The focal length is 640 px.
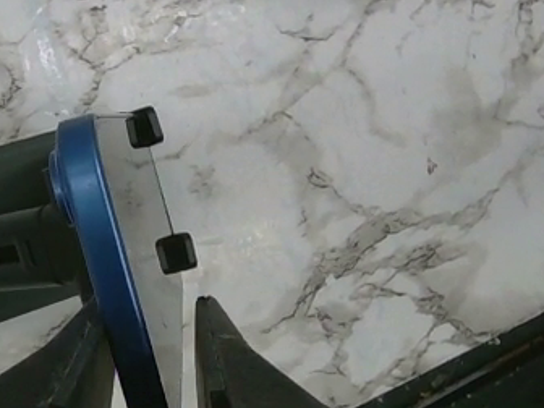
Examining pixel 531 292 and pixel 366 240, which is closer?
pixel 366 240

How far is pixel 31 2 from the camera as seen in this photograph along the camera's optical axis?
257mm

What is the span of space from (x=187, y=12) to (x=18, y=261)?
0.485ft

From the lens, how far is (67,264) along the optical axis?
0.180m

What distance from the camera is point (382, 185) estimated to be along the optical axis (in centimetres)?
34.0

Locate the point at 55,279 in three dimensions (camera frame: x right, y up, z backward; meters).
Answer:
(-0.065, -0.023, -0.185)

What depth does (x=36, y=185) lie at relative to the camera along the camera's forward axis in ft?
0.777

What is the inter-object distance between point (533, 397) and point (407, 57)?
214mm

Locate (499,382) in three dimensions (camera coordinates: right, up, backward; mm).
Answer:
(130, -104, -383)

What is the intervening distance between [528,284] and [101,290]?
1.051ft

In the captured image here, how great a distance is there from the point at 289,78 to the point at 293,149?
0.112 feet

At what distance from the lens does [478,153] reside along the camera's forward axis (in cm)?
36.7

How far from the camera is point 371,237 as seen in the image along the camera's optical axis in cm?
33.9

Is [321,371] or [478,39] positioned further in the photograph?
[478,39]

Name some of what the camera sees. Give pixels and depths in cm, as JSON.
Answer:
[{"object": "blue-edged phone", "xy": [125, 224], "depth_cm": 14.0}]

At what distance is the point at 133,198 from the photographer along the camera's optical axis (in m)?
0.171

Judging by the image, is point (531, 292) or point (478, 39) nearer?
point (478, 39)

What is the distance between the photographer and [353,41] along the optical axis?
12.90 inches
